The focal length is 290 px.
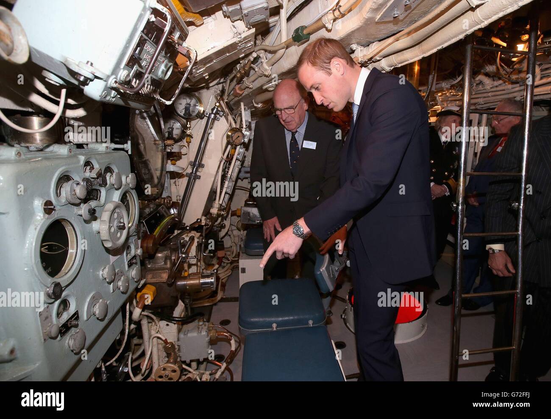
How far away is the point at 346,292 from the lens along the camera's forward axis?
13.1ft

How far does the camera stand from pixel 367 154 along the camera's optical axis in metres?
1.42

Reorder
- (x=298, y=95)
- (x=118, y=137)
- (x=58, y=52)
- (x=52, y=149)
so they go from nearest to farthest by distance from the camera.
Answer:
(x=58, y=52)
(x=52, y=149)
(x=118, y=137)
(x=298, y=95)

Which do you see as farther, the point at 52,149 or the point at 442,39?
the point at 442,39

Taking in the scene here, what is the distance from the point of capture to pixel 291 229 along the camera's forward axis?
1454mm

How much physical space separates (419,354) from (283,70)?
2957mm

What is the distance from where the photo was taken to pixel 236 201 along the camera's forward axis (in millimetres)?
5312

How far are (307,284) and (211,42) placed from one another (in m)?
1.84

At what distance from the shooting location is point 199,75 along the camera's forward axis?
2303 millimetres

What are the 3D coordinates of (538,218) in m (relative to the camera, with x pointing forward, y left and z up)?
(2.08, -1.91, -0.06)

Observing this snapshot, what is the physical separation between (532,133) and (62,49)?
288cm

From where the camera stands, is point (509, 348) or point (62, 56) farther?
point (509, 348)

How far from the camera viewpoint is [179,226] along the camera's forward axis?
2.99 meters

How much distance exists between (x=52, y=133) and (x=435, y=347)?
3.52m

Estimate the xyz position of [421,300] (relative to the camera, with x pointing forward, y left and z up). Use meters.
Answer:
(3.06, -1.56, -0.97)

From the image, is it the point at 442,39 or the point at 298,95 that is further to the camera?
the point at 298,95

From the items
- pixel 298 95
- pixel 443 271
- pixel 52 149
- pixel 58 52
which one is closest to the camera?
pixel 58 52

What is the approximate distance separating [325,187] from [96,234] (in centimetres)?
223

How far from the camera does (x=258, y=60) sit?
8.89 ft

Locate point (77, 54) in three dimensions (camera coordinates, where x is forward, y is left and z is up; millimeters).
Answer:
(1025, 710, 554)

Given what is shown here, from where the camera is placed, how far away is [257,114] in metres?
4.57

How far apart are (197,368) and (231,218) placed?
3024mm

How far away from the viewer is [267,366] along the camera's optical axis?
1.52 m
